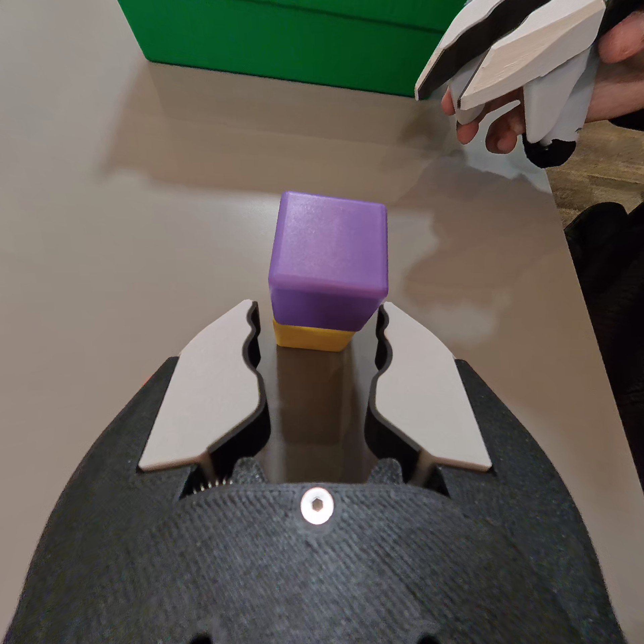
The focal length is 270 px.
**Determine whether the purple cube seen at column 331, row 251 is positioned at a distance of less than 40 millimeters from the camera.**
no

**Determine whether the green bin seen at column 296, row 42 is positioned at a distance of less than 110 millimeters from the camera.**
no

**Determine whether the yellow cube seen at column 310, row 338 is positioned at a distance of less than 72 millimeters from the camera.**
no

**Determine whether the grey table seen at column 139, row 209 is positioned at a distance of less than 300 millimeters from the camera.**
yes

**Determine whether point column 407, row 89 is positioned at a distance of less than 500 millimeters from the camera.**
yes

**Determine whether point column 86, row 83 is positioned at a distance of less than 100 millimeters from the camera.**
no

